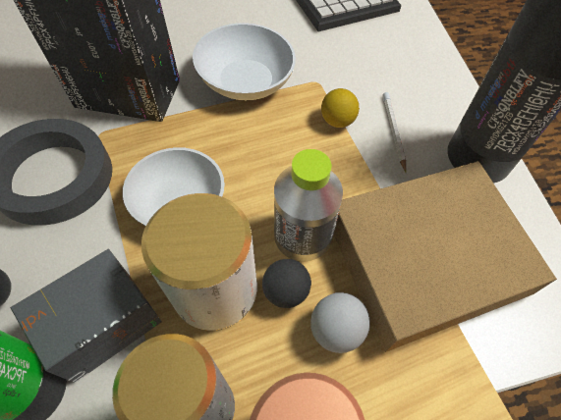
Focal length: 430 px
Out of the bowl at <169, 180> and the can at <202, 259>, which one is the farther away?
Answer: bowl
Depth reading at the point at <43, 40> in inches? Just the number.
Answer: 16.8
I want the one farther from the camera, the point at <445, 199> or the point at <183, 399>.
Answer: point at <445, 199>
What depth would a depth sensor at the camera report for the point at <243, 9> in inches? Just the number.
Answer: 23.7
am i right that the point at <365, 208> is further from camera than the point at <124, 363>
Answer: yes
Tell me how far into the scene the point at <124, 378> sits, measured from the camera. (in inches) Just the number.
Answer: 9.2
